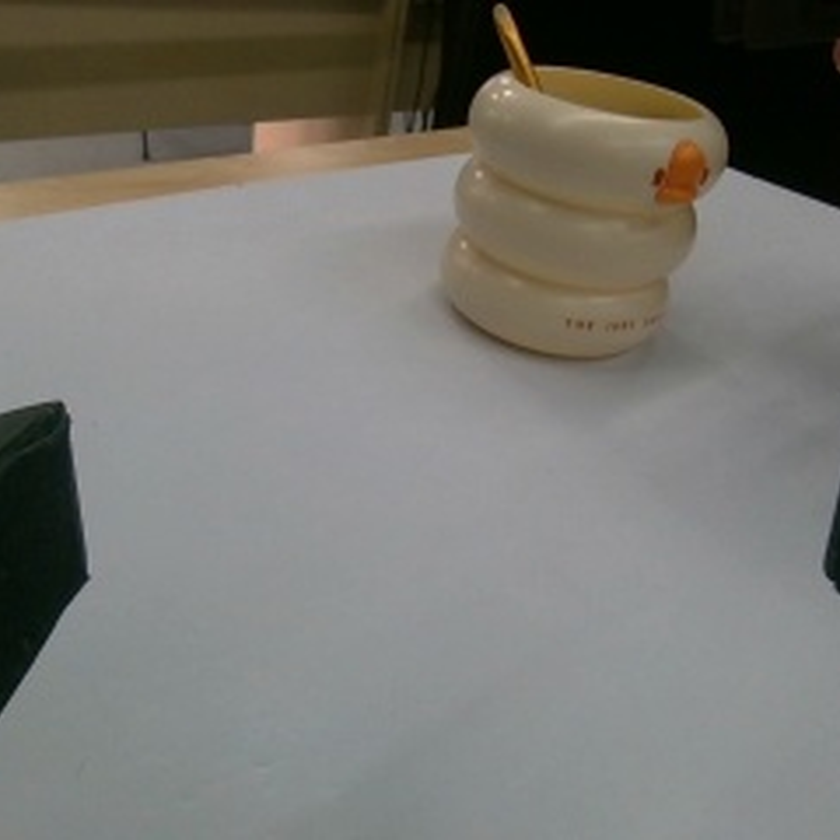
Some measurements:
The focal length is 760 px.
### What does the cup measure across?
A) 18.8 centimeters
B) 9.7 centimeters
B

